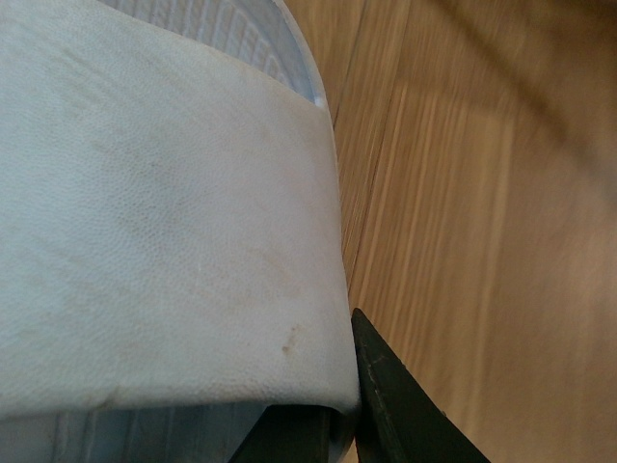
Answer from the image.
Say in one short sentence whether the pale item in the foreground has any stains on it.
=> Yes, it has a few small brownish stains.
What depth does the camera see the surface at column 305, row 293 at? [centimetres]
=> 6.8
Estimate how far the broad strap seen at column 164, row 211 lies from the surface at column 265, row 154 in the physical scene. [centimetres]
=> 2.3
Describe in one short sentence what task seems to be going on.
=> The gripper seems to be picking up or moving a pale slipper-like item.
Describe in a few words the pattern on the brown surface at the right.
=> Wood grain with long streaks
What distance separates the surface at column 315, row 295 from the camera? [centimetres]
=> 7.0
